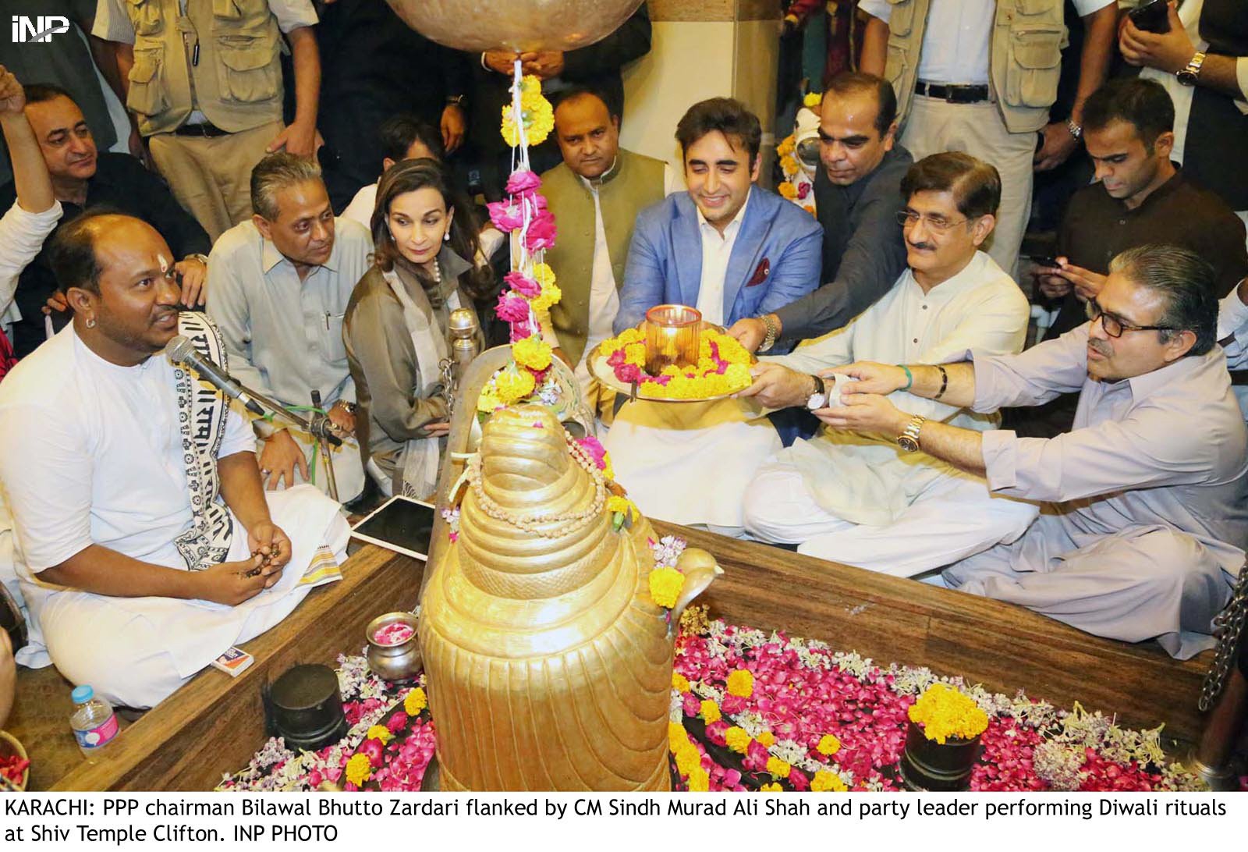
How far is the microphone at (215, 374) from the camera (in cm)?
272.7
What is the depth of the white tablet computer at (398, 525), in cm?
313.7
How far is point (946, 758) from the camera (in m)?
2.410
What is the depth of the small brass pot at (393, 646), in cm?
269.9
